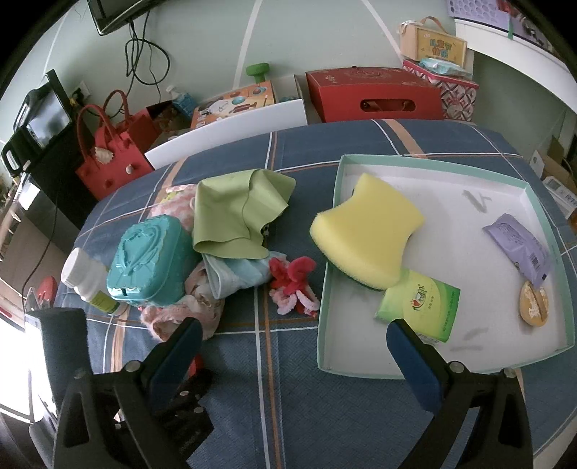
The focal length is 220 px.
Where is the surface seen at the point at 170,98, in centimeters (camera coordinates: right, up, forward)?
(-41.1, 52.5, 52.5)

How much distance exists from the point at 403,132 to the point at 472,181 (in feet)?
0.520

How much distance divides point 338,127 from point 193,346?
15.79 inches

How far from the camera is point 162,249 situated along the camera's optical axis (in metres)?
0.155

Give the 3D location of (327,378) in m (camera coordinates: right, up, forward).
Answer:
(0.028, -0.099, 0.155)

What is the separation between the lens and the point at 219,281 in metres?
0.160

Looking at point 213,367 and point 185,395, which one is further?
point 213,367

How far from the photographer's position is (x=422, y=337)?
0.141 metres

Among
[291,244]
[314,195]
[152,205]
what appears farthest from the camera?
[152,205]

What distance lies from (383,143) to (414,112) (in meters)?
0.258

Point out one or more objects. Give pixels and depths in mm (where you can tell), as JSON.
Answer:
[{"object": "red carton", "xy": [375, 94], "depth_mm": 389}, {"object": "shallow teal-edged tray", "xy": [433, 202], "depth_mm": 216}, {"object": "green cloth", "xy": [238, 209], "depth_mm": 207}, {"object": "pale blue cloth", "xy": [238, 274], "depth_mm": 174}, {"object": "purple packet", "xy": [519, 245]}, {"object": "green tissue pack", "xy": [420, 307], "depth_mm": 144}]

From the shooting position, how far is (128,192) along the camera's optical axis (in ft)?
1.317

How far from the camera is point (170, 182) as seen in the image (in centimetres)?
36.2

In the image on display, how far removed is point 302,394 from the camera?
5.99 inches

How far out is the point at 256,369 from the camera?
0.170 m

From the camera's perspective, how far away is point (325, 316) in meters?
0.165

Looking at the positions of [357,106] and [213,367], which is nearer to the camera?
[213,367]

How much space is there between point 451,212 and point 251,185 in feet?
0.725
